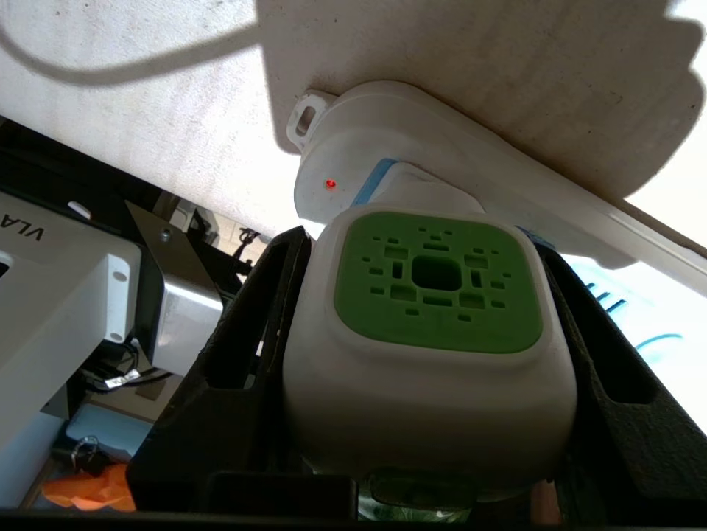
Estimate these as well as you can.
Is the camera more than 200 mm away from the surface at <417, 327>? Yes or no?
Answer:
No
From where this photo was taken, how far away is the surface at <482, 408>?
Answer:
69 mm
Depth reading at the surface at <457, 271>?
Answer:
82 mm
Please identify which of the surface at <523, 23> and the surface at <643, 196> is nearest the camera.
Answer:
The surface at <523, 23>
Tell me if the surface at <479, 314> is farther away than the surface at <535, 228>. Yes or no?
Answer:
No
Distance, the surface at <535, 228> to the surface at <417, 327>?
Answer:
89 mm
